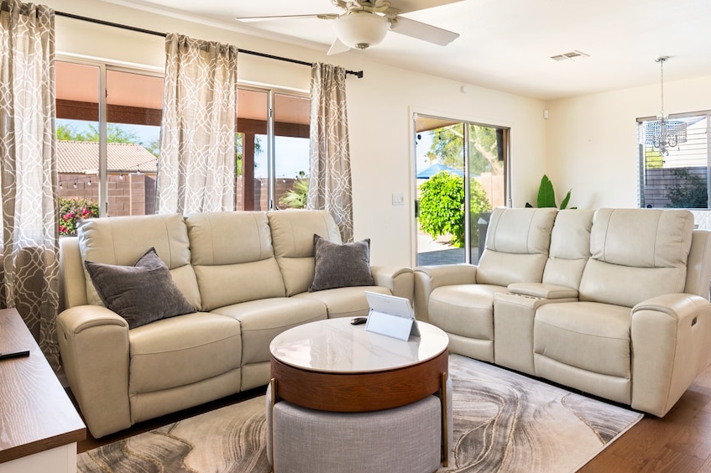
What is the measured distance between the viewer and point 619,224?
3130mm

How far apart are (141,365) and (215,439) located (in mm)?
519

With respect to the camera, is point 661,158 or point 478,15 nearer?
point 478,15

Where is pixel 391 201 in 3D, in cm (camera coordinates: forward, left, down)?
(503, -38, -36)

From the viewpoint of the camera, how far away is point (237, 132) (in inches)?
162

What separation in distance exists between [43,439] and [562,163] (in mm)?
6708

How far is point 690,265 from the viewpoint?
2838mm

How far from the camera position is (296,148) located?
14.6 ft

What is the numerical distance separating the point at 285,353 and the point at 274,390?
0.16 m

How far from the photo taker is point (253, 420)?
106 inches

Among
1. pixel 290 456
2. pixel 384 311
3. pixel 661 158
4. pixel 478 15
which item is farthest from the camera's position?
pixel 661 158

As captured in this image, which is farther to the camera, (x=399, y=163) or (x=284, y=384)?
(x=399, y=163)

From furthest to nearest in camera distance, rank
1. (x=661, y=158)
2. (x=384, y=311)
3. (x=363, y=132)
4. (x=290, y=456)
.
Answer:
(x=661, y=158) > (x=363, y=132) > (x=384, y=311) > (x=290, y=456)

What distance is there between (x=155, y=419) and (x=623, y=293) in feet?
9.12

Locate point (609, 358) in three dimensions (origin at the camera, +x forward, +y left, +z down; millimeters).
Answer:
(2574, -1367, 656)

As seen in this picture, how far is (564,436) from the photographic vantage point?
2343 millimetres

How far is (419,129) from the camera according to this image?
5.35 metres

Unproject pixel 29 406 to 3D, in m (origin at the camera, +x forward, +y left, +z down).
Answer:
(1.28, 0.76, 0.40)

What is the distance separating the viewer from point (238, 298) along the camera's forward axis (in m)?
3.40

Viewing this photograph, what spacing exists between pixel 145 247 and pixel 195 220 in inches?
16.0

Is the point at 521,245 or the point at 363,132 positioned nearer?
the point at 521,245

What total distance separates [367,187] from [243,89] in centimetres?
145

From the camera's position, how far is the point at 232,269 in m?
3.49
